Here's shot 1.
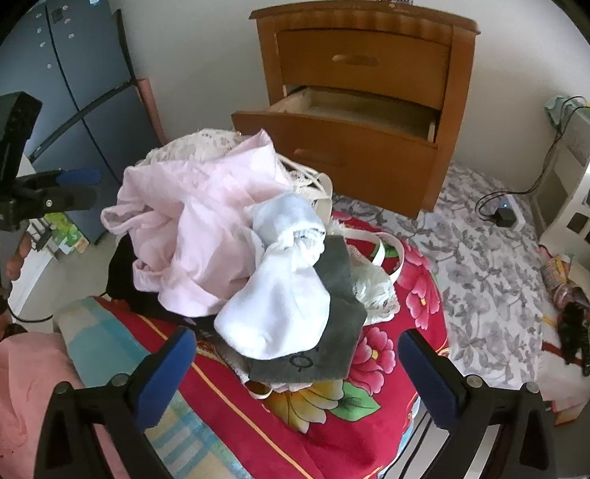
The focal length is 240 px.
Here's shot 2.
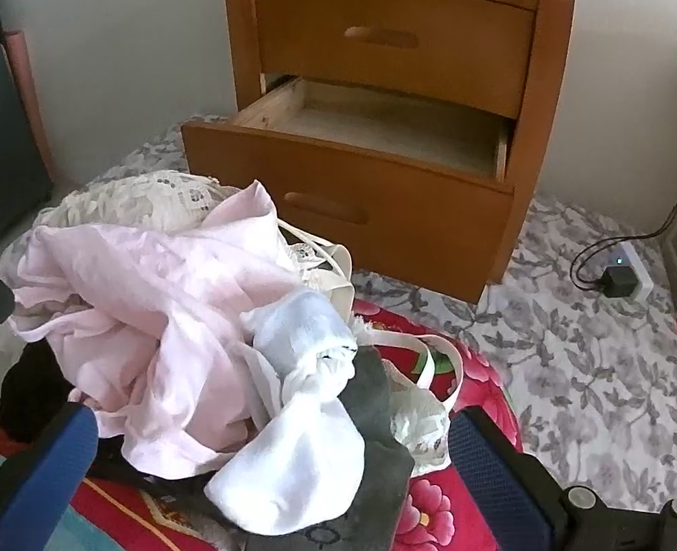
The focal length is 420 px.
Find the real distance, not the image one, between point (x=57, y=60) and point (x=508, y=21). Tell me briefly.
The distance of point (x=57, y=60) from point (x=508, y=21) is about 1561 millimetres.

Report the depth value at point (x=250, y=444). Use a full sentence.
From the viewpoint of this photo, point (x=250, y=444) is 166 millimetres away.

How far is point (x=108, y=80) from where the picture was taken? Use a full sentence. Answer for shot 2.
From where the picture was taken, point (x=108, y=80) is about 1184 millimetres away.

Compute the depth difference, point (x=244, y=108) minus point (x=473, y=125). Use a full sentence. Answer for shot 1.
Point (x=244, y=108) is more remote from the camera than point (x=473, y=125) by 509 millimetres.

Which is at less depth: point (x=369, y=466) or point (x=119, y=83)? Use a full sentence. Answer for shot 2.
Comparing how far point (x=369, y=466) and point (x=119, y=83) are from the camera, the nearer is point (x=369, y=466).

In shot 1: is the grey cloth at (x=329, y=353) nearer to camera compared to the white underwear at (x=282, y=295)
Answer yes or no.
No

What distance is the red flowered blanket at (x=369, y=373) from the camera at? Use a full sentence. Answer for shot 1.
The camera sees the red flowered blanket at (x=369, y=373) at a depth of 191 millimetres.

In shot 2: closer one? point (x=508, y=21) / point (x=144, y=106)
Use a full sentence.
Between point (x=508, y=21) and point (x=144, y=106), the one that comes first in depth is point (x=508, y=21).

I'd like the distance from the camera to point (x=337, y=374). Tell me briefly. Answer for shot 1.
By my estimate, point (x=337, y=374) is 168 millimetres from the camera.

